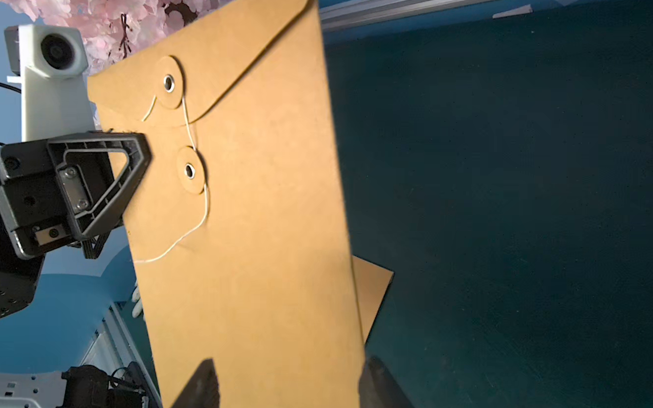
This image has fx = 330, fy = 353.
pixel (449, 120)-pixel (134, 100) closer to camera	Pixel (134, 100).
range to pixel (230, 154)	5.8 in.
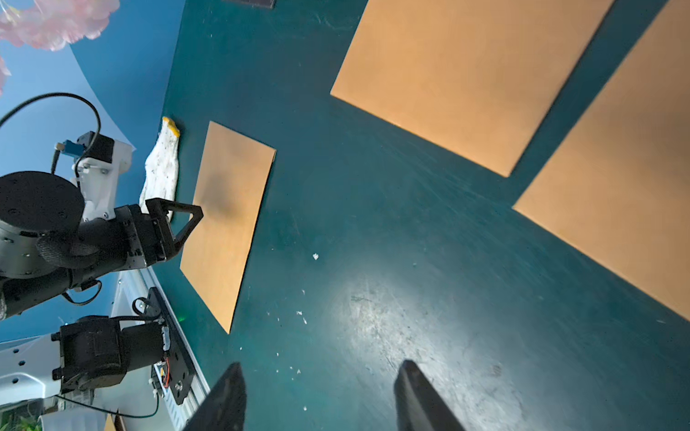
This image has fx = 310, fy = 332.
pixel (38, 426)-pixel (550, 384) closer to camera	Pixel (550, 384).
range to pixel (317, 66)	12.7 in.
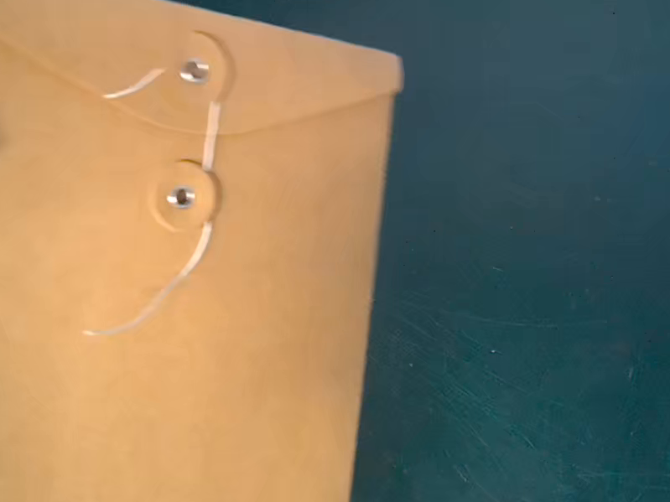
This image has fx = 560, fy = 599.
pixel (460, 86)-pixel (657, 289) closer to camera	Pixel (657, 289).
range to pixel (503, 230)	14.3 in.
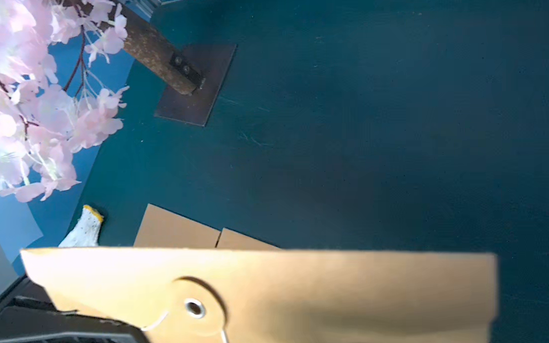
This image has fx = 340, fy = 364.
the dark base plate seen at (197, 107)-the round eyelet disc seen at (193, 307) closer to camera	The round eyelet disc.
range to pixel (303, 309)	4.2 in.
